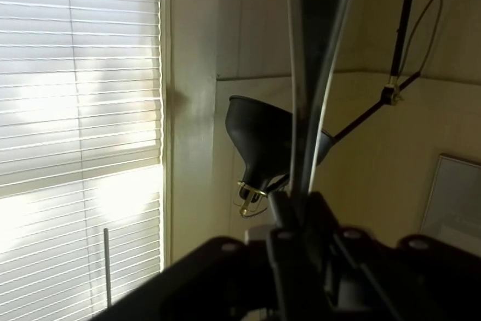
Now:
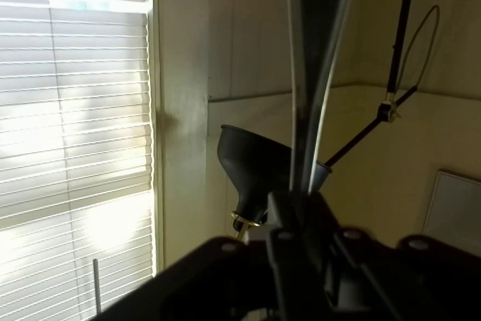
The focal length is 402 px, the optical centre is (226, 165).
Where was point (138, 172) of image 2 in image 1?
[148, 145]
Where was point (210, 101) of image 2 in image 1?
[218, 79]
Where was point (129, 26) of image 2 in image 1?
[142, 2]
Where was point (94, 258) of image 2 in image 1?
[105, 227]
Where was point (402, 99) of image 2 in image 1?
[405, 84]
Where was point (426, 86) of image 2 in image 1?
[429, 72]
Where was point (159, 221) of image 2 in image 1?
[167, 195]
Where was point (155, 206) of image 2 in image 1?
[164, 180]
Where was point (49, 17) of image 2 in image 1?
out of view
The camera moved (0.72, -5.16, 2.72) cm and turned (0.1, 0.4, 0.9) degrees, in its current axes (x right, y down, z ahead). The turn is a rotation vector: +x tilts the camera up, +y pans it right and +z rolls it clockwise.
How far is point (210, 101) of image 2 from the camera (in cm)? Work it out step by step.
Match in image 1: (218, 79)
Lens distortion: small
Corrected for the turn = (218, 79) rotated by (-0.1, -0.4, -0.9) degrees = (214, 80)
Disparity in y = 80 - 101 = -21 px
Pixels from centre = 80 - 165 = -85 px
Depth = (focal length * move down - pixels from centre * move ahead) / disparity = (402 * (-5.16) - (-85) * 2.72) / (-21) = (-2074.32 - (-231.2)) / (-21) = -1843.12 / (-21) = 87.8 cm
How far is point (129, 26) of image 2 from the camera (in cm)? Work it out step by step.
Match in image 1: (142, 2)
Lens distortion: small
Corrected for the turn = (142, 2) rotated by (-0.1, -0.4, -0.9) degrees = (137, 4)
Disparity in y = 4 - 26 = -22 px
Pixels from centre = 4 - 165 = -161 px
Depth = (focal length * move down - pixels from centre * move ahead) / disparity = (402 * (-5.16) - (-161) * 2.72) / (-22) = (-2074.32 - (-437.92)) / (-22) = -1636.4 / (-22) = 74.4 cm
